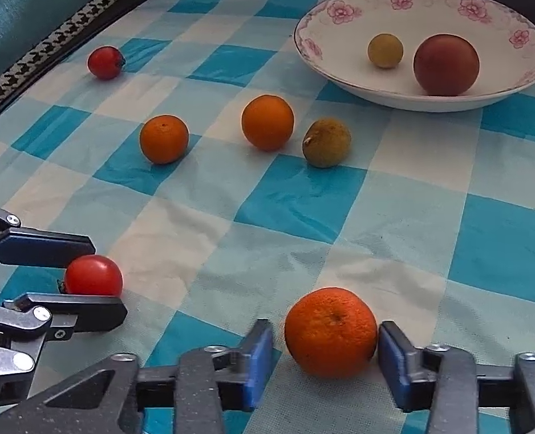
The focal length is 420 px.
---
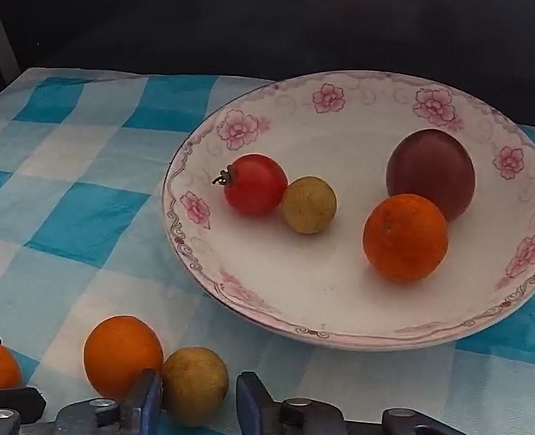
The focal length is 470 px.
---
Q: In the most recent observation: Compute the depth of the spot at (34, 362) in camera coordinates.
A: 7.0 inches
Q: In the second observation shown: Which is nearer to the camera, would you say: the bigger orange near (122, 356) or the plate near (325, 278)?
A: The bigger orange
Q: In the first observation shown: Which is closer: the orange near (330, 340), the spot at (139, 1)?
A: The orange near (330, 340)
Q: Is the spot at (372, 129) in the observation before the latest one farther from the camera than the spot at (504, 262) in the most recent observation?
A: Yep
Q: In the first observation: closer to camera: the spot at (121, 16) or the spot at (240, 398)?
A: The spot at (240, 398)
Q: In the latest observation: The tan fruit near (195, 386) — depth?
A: 5.2 inches
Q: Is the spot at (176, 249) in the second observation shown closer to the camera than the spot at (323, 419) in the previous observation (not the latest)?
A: Nope
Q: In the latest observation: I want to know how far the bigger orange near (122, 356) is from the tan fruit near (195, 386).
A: 1.4 inches
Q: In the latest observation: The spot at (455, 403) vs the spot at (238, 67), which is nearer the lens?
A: The spot at (455, 403)
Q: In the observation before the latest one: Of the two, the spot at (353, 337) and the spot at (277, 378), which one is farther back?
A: The spot at (277, 378)
